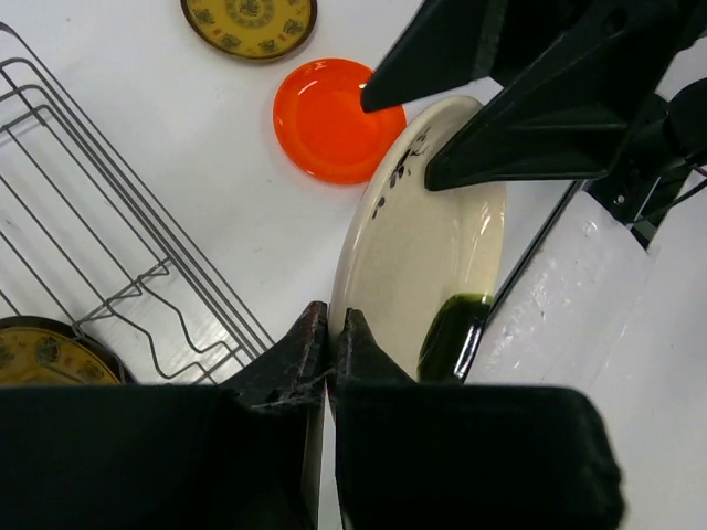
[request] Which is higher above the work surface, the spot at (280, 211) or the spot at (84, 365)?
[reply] The spot at (84, 365)
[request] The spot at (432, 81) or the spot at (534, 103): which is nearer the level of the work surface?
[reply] The spot at (432, 81)
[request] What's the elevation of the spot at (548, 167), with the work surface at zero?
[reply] ~30.2 cm
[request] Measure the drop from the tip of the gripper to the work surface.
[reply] ~30.9 cm
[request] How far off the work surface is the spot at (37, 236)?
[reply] ~0.0 cm
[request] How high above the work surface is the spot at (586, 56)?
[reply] ~34.4 cm
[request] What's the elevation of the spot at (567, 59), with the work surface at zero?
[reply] ~34.0 cm
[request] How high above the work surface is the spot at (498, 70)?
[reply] ~27.2 cm
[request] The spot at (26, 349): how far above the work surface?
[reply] ~6.6 cm
